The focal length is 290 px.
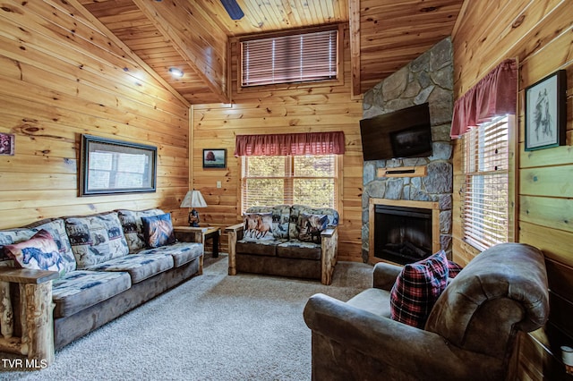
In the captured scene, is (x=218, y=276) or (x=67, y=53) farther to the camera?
(x=218, y=276)

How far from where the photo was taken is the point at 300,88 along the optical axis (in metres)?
4.77

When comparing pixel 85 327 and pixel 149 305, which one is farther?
pixel 149 305

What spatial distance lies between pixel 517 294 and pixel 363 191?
354 cm

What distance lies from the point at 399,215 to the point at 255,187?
7.82 ft

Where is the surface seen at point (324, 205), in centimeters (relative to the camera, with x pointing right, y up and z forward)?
(62, -24, 470)

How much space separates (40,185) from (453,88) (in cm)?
455

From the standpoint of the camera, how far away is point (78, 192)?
127 inches

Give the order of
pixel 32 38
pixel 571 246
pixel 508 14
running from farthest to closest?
pixel 32 38 > pixel 508 14 > pixel 571 246

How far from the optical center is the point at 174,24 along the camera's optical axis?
3.75 metres

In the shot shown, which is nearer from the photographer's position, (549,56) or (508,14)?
(549,56)

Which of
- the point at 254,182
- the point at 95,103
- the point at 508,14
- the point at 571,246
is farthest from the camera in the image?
the point at 254,182

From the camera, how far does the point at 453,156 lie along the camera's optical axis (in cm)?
336

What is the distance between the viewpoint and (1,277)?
202 cm

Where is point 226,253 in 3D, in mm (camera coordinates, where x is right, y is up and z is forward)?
(-1059, -1123, 5105)

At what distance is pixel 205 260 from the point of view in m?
4.64

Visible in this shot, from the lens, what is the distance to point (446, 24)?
3.24 metres

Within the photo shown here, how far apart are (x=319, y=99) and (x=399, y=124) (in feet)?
4.69

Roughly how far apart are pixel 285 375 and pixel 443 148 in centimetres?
298

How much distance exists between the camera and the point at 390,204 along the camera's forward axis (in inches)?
161

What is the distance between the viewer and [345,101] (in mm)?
4566

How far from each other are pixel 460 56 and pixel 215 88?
11.2ft

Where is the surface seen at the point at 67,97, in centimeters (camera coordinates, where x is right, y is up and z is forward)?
(-236, 101, 309)
